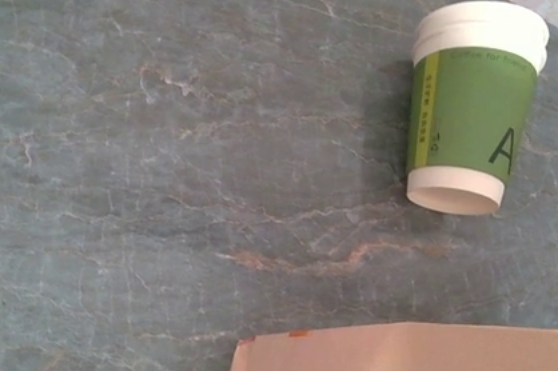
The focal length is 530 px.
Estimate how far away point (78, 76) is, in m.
0.339
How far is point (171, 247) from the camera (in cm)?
33.1
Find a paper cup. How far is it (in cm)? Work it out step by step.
Position in the image: (481, 52)
Endpoints: (459, 214), (486, 2)
Apparent size = √((486 - 459)² + (214 - 2)²) = 214 px
Physical size ≈ 14.2 cm
Depth = focal length × physical size / apparent size = 530 × 14.2 / 214 = 35.2 cm
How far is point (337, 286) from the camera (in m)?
0.355
